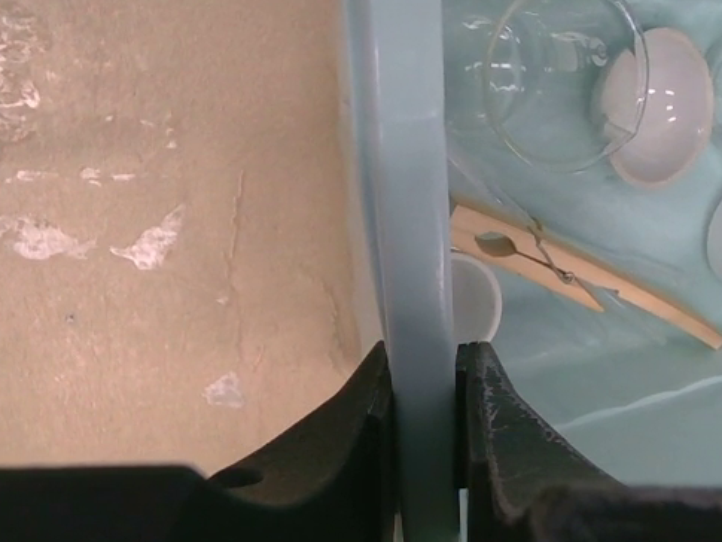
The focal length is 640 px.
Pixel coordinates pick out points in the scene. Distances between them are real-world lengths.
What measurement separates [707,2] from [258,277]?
0.732ft

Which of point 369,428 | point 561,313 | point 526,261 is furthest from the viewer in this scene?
point 561,313

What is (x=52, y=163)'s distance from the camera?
0.247m

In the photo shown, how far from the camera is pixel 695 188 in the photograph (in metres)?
0.281

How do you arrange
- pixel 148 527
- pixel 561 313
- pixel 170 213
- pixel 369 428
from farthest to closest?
pixel 561 313, pixel 170 213, pixel 369 428, pixel 148 527

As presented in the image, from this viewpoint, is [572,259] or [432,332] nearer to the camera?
[432,332]

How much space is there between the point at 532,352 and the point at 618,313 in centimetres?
4.7

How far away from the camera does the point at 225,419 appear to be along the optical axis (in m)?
0.293

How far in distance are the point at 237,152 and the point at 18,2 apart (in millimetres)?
82

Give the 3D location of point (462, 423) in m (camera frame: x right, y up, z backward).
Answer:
(0.019, -0.028, -0.115)

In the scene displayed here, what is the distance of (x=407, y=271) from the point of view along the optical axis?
10.8 cm

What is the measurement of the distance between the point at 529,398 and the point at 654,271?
0.090 m

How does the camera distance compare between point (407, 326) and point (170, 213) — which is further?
point (170, 213)

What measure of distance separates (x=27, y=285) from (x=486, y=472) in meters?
0.228

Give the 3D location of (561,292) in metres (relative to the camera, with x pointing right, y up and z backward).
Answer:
(0.082, -0.009, -0.253)

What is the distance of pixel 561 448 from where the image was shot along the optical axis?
0.082m

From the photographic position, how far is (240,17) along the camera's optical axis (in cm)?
23.9

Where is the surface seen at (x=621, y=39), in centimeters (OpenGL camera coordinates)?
(10.6, 9.5, -24.4)

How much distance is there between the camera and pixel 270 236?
10.58 inches

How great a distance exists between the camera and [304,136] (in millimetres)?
257

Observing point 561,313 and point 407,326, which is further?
point 561,313

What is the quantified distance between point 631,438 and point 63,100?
0.246 m

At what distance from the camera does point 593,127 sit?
0.257m
